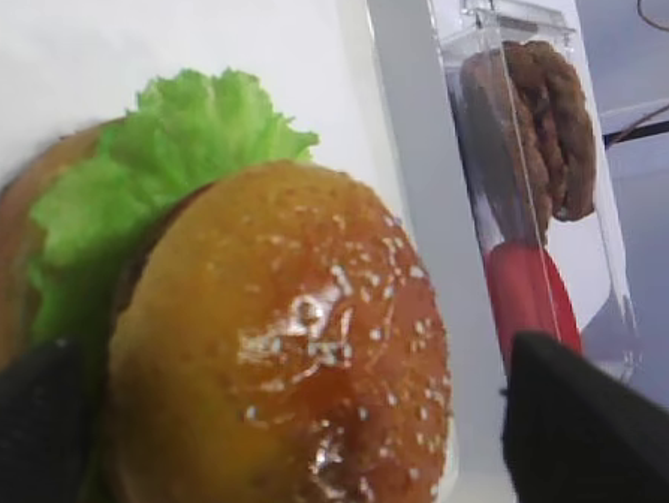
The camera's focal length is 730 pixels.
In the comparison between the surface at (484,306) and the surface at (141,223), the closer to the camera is the surface at (141,223).
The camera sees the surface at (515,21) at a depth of 34.5 centimetres.
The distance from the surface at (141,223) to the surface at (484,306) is 20.1 centimetres.
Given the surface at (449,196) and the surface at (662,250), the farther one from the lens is the surface at (662,250).
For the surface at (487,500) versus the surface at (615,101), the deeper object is the surface at (615,101).
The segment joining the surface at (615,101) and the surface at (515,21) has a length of 110.2 centimetres.
